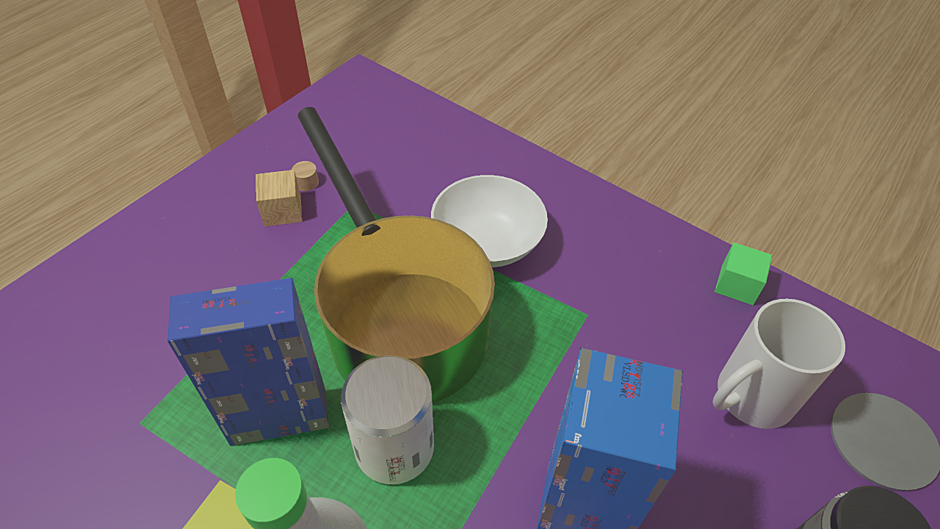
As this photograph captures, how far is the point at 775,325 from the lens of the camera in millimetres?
662

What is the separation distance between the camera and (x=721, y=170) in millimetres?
2105

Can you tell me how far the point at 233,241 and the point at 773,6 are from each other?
8.472 feet

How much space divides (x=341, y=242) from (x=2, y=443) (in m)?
0.365

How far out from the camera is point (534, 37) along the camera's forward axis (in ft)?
8.300

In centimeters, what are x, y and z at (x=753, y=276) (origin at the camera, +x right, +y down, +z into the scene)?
(30.1, 1.3, 73.2)

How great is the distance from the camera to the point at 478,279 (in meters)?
0.712

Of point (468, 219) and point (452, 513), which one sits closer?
point (452, 513)

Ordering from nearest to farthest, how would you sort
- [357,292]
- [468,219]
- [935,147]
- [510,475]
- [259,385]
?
[259,385]
[510,475]
[357,292]
[468,219]
[935,147]

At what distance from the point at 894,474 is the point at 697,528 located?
7.86 inches

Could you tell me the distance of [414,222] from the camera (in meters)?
0.709

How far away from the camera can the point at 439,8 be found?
263.6 cm

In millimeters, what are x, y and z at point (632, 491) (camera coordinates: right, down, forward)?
(112, 156, 474)

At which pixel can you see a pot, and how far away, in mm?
[401, 286], 762 mm

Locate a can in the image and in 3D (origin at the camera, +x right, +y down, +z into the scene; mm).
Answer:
(389, 418), at (-64, 123, 548)

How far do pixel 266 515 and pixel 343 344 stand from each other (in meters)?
0.306

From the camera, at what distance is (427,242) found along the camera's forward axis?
73.0 cm

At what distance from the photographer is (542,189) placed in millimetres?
867

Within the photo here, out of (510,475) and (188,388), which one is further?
(188,388)
